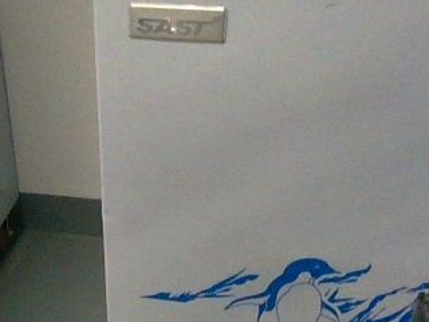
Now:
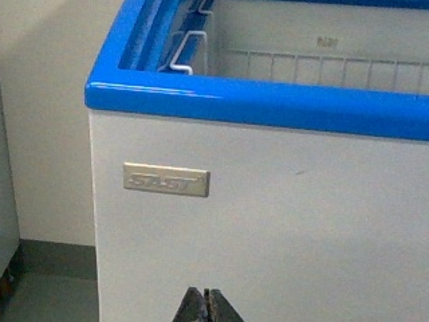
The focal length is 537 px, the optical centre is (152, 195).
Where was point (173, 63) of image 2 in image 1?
hidden
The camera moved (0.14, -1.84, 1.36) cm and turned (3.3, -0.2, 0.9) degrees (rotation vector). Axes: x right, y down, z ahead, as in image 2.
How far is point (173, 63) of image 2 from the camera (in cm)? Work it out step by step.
Same point in image 1: hidden, so can't triangulate
Estimated depth ~ 49.9 cm
